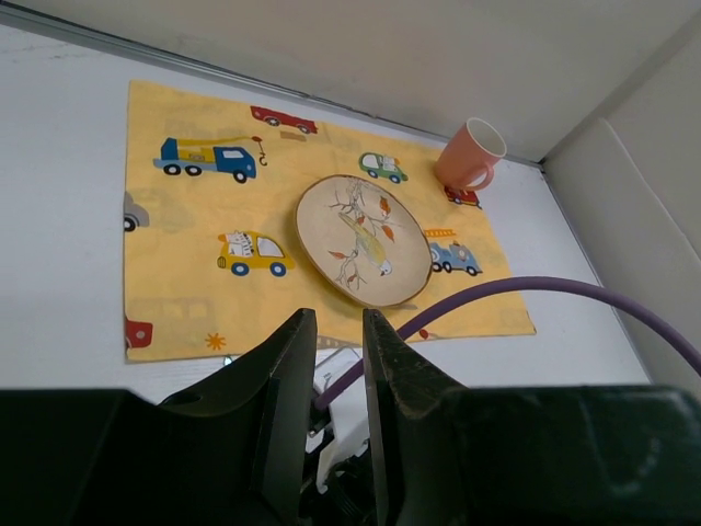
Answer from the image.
Input: The placemat near 187,220 and the spot at pixel 468,265: which one is nearer to the camera?
Output: the placemat near 187,220
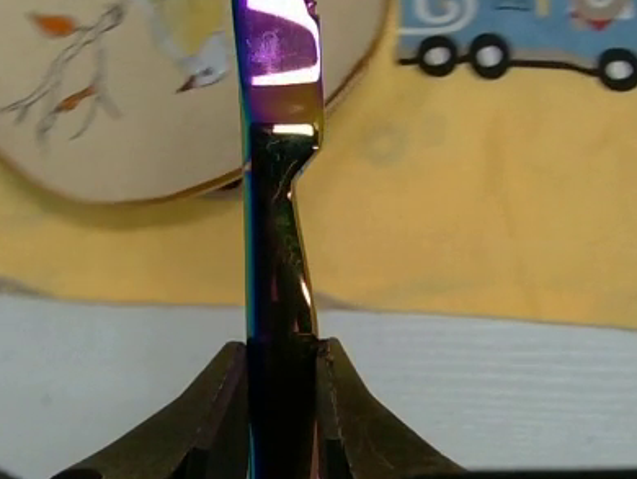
Input: The spot at pixel 302,270 and the spot at pixel 409,283: which one is nearer to the camera?
Output: the spot at pixel 302,270
